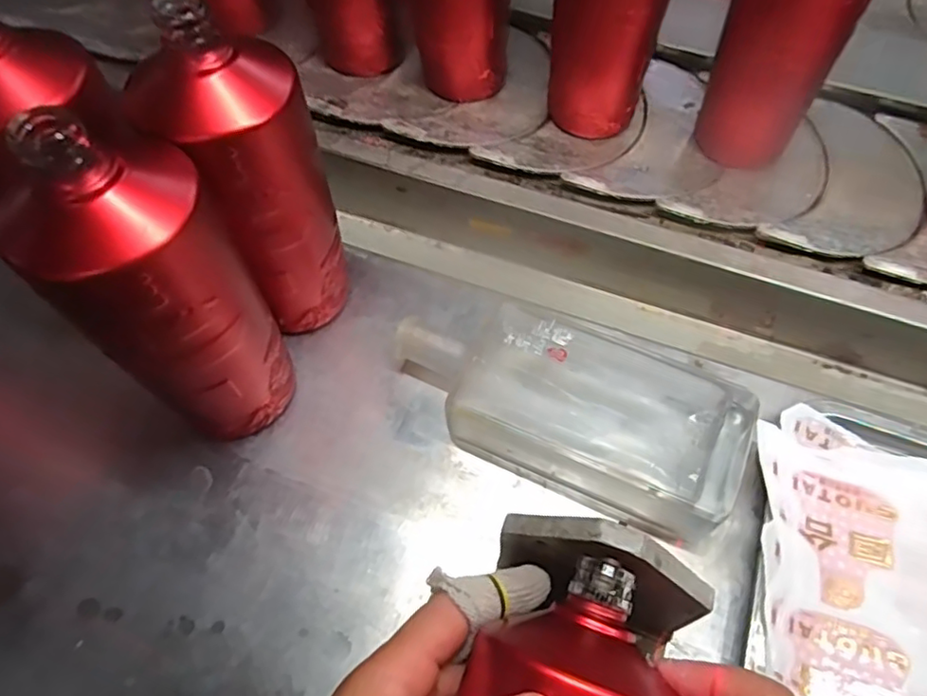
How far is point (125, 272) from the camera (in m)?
0.283
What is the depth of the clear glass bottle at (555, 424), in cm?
38.2
